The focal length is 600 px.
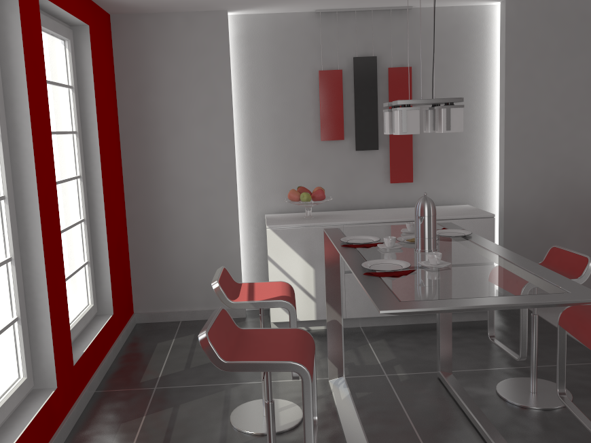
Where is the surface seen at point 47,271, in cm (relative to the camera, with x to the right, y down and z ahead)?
(-131, 26, 315)

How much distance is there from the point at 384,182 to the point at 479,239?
7.34ft

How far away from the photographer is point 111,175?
182 inches

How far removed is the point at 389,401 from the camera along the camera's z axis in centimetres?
360

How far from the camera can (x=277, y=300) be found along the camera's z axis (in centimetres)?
314

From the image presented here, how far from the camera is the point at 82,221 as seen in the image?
13.8ft

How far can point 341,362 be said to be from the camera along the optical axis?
12.6ft

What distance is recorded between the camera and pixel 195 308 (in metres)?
5.24

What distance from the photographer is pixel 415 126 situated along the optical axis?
2732mm

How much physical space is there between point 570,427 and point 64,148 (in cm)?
341

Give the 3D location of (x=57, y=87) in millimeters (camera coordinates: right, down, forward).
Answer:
(-1527, -863, 3806)

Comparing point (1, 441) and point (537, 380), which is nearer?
point (1, 441)

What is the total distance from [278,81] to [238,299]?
2.59 m

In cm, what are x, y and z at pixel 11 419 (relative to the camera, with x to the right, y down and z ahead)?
(-136, 95, 286)

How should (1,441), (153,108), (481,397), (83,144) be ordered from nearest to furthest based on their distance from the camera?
(1,441)
(481,397)
(83,144)
(153,108)

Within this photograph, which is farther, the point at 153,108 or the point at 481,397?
the point at 153,108

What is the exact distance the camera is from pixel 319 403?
3.59 meters

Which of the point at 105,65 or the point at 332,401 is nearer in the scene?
the point at 332,401

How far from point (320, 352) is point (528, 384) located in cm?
140

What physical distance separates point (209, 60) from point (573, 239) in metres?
3.51

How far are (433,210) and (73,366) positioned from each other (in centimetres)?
223

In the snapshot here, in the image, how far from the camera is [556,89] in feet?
16.9

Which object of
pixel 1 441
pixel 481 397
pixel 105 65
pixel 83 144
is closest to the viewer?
pixel 1 441
